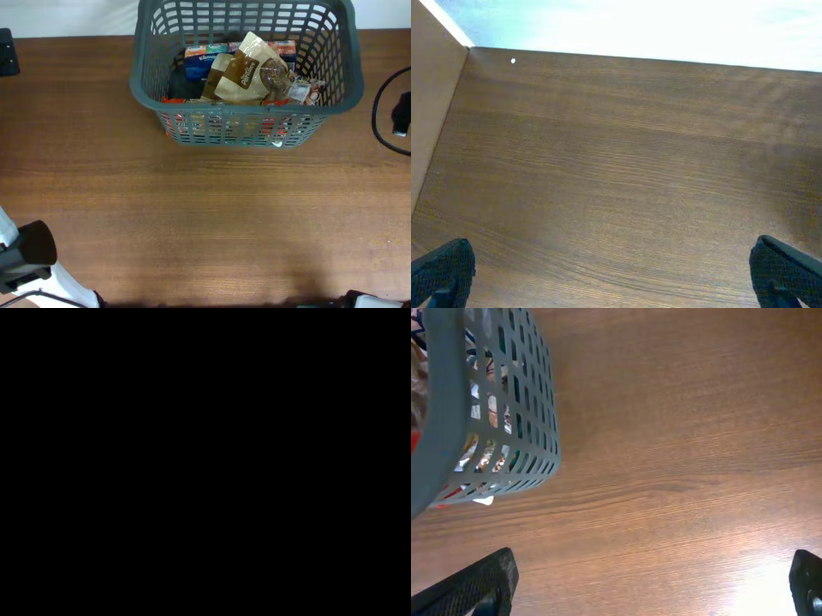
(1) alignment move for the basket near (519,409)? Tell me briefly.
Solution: 12.0 centimetres to the left and 1.0 centimetres up, roughly.
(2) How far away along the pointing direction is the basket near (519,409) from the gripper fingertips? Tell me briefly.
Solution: 17.0 centimetres more.
